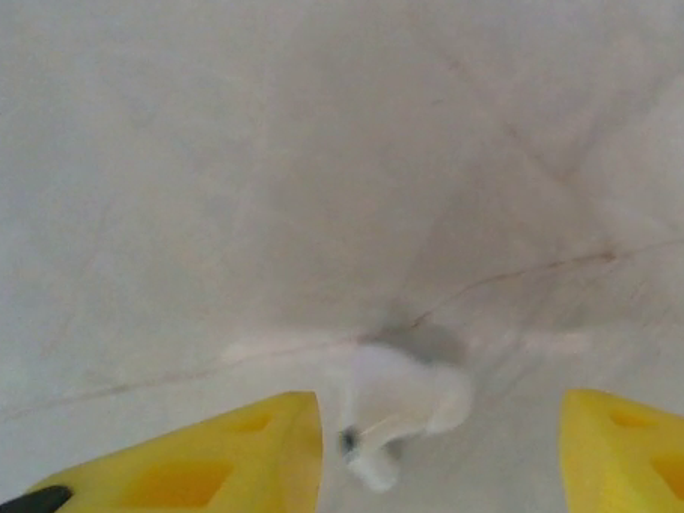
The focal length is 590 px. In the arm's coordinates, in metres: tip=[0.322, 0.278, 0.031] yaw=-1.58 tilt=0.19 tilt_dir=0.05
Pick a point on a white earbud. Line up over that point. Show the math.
White earbud: pixel (393, 402)
Where the gripper would land: (438, 365)
Error right in the image: about -0.008 m
Error up in the image: about -0.006 m
Image right, in the arm's axes = (cos(yaw), sin(yaw)) = (cos(-1.58), sin(-1.58)) = (-0.009, -1.000)
Image up, in the arm's axes = (-sin(yaw), cos(yaw)) = (1.000, -0.009)
Move = error right * image right + error up * image up = -0.008 * (-0.009, -1.000) + (-0.006) * (1.000, -0.009) = (-0.006, 0.008) m
Goal = tip + move = (0.322, 0.278) + (-0.006, 0.008) = (0.316, 0.286) m
Distance to move = sqrt((-0.006)^2 + 0.008^2) = 0.010 m
Lined up before the move (within 0.02 m)? 0.010 < 0.02, so yes
